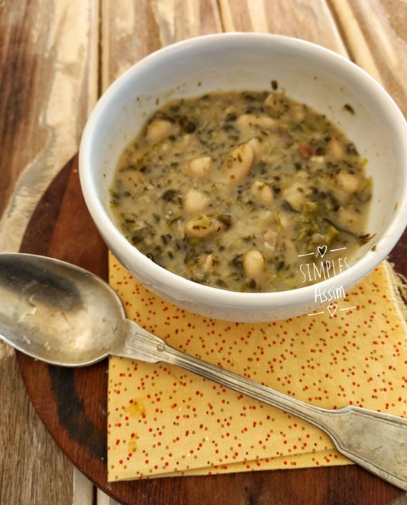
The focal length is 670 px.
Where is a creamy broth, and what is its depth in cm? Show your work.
Pixel: (243, 192)
Endpoints: (115, 178), (367, 206)
Size in pixels = sqrt((367 - 115)^2 + (206 - 178)^2) = 254 px
Actual size: about 9.9 cm
Distance from the camera = focal length * actual size / size in pixels = 670 * 9.9 / 254 = 26.1 cm
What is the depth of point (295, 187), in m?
0.26
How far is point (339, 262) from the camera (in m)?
0.25
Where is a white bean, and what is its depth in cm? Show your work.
Pixel: (238, 164)
Endpoints: (228, 183), (248, 144)
Size in pixels = sqrt((248 - 228)^2 + (183 - 144)^2) = 44 px
Actual size: about 1.7 cm
Distance from the camera = focal length * actual size / size in pixels = 670 * 1.7 / 44 = 25.9 cm
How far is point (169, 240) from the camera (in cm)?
25.1
